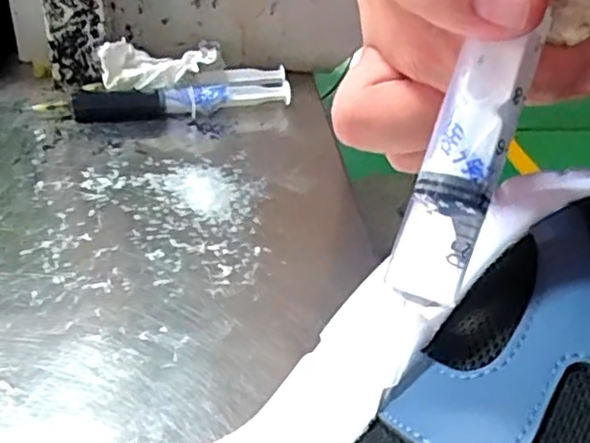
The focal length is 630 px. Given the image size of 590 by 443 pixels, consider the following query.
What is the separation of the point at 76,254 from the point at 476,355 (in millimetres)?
222

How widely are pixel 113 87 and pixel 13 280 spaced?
0.18 metres

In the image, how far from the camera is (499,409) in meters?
0.12

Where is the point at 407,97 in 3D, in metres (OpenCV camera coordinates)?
(0.030, -0.033, 0.172)

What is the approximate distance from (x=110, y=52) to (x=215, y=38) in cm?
9.9

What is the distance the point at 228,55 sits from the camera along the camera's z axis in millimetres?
493

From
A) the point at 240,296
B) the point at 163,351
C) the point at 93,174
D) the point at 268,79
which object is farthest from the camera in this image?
the point at 268,79

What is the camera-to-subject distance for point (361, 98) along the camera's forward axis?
6.86 inches

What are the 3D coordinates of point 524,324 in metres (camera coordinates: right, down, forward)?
(0.051, 0.023, 0.142)

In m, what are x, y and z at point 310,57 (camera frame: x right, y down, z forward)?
(0.012, -0.131, 0.513)

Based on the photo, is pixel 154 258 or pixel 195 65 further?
pixel 195 65

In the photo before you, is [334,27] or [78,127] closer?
[78,127]

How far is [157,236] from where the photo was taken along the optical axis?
322 mm

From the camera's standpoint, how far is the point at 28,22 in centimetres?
46.1

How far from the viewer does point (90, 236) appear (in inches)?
12.41

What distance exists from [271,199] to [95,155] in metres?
0.11

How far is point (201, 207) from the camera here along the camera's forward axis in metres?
0.35

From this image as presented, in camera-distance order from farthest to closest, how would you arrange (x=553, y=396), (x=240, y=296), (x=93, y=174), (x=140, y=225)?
(x=93, y=174) → (x=140, y=225) → (x=240, y=296) → (x=553, y=396)

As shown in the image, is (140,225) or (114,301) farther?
(140,225)

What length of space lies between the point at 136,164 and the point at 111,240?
0.256 ft

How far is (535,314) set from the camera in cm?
14.4

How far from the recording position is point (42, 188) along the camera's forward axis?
34.7 centimetres

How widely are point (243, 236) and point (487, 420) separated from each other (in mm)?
220
